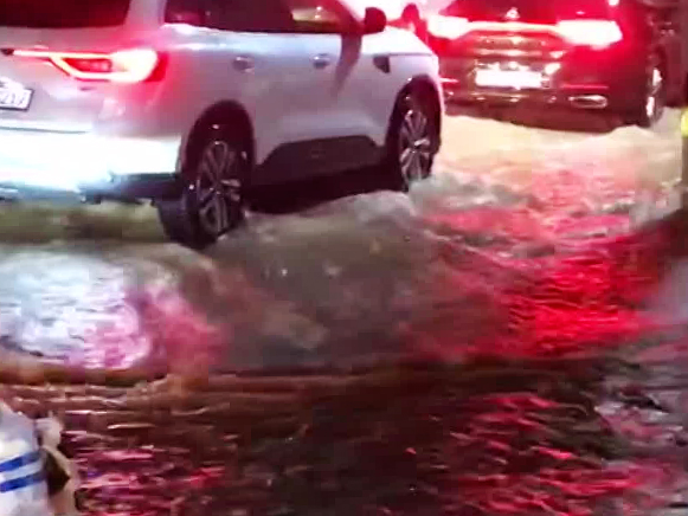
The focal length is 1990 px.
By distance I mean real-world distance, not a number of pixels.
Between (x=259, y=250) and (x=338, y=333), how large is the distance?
7.10 ft

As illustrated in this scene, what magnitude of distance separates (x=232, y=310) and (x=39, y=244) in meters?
2.10

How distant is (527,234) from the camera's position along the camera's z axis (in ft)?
41.6

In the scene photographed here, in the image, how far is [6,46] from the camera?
1141 centimetres

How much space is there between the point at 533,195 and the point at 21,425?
8190mm

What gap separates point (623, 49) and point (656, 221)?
14.6 feet

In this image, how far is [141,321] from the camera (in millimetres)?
10124

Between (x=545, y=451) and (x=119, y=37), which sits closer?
(x=545, y=451)

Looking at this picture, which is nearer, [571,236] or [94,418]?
[94,418]

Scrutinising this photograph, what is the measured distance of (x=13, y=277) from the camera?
11053 mm

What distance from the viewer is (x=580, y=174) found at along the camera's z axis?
1540 centimetres

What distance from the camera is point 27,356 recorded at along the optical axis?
9320mm

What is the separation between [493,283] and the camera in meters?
11.2

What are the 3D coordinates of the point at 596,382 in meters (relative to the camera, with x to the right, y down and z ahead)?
(1.13, 0.56, 8.89)

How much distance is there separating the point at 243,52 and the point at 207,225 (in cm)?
108

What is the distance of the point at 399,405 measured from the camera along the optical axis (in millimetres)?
8474

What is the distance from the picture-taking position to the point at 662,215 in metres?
13.3

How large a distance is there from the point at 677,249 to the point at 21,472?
6527 millimetres

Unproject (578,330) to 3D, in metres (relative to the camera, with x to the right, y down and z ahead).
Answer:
(1.18, 0.37, 9.97)

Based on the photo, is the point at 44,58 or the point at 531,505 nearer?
the point at 531,505

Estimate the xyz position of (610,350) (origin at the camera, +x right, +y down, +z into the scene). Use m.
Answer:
(1.28, 0.45, 9.52)
